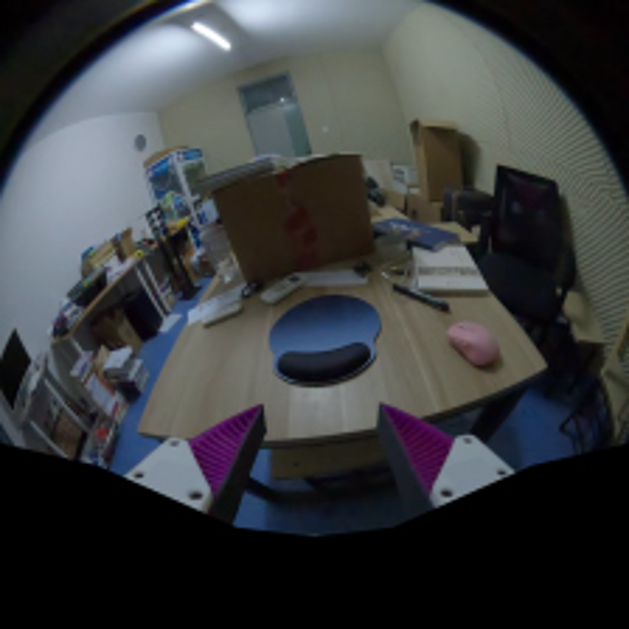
depth of point 158,388: 1.5 ft.
point 475,203 depth: 4.8 ft.
nearer to lens (point 119,307 / point 386,116): Point 119,307.
true distance point 119,307 to point 439,293: 8.4 ft.
Distance (point 386,116, point 475,203): 8.2 ft.
point 172,315 depth from viewpoint: 7.7 ft.
point 464,223 observed depth: 5.0 ft.
